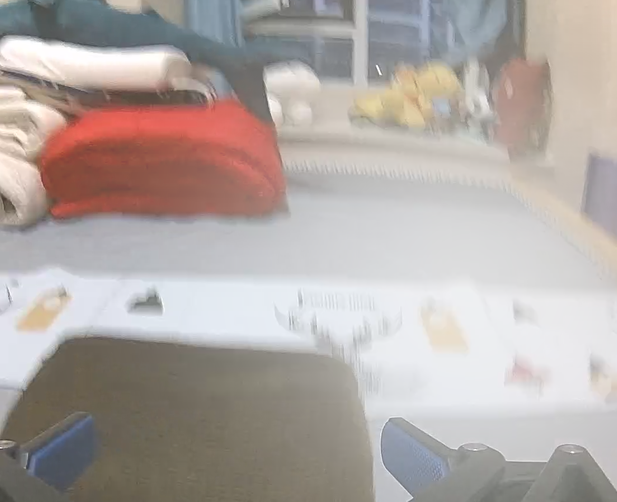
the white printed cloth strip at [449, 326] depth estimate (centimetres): 65.3
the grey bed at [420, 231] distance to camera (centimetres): 102.1
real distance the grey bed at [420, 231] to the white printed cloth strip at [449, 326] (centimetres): 40.4
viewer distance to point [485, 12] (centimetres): 166.8
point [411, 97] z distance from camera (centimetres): 160.3
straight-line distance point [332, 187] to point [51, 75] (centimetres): 85.6
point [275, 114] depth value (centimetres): 147.7
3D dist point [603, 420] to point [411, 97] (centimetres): 139.2
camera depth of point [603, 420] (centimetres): 45.8
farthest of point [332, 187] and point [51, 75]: point [332, 187]
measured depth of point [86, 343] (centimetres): 39.3
